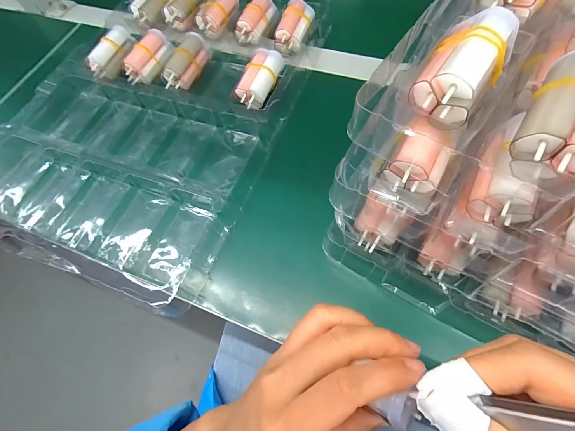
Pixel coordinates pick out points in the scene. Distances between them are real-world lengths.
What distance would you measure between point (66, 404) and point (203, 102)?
90.8cm

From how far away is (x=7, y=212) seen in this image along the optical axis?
28.9 cm

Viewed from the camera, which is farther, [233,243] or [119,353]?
[119,353]

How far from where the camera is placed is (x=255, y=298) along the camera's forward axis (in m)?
0.254

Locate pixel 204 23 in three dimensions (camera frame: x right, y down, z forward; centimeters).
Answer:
(-10.3, -24.0, 37.8)

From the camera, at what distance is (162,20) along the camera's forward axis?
15.64 inches

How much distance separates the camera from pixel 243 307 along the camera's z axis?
251 mm

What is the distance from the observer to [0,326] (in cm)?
77.2

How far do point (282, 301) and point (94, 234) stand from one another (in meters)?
0.189

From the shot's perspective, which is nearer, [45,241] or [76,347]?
[45,241]

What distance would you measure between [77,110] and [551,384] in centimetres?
46.7

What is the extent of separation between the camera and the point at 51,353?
808mm

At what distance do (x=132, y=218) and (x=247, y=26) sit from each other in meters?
0.264

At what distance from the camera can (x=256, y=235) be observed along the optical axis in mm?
280

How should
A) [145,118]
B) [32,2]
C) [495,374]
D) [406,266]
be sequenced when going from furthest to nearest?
[32,2], [145,118], [406,266], [495,374]

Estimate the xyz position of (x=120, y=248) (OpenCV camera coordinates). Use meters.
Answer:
(-0.155, 0.030, 0.281)

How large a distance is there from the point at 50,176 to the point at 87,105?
0.103m

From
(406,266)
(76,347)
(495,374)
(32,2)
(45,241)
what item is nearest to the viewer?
(495,374)

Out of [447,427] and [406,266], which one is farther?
[406,266]

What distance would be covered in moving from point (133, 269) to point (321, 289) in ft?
0.545

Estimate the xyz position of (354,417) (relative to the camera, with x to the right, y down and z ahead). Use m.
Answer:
(0.038, 0.114, 0.171)

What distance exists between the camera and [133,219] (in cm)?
29.4

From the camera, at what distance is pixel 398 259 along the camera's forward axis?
23.1 cm
